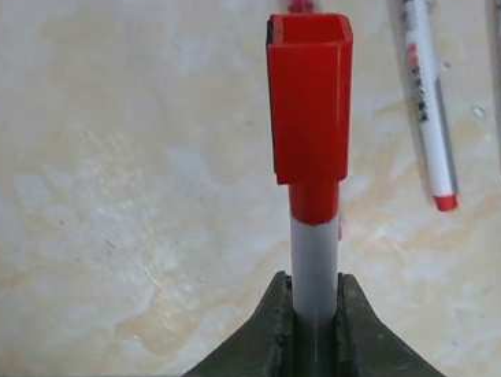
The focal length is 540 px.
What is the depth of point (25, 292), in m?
0.24
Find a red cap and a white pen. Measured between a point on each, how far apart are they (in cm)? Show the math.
Red cap: pixel (310, 96), depth ≈ 7.3 cm
White pen: pixel (314, 251), depth ≈ 9.4 cm
Gap across the image ≈ 2.2 cm
Depth gap = 9.4 - 7.3 = 2.1 cm
Distance = sqrt(gap across the image^2 + depth gap^2) = sqrt(2.2^2 + 2.1^2) = 3.0 cm
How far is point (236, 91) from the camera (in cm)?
20.9
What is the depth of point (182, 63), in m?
0.20
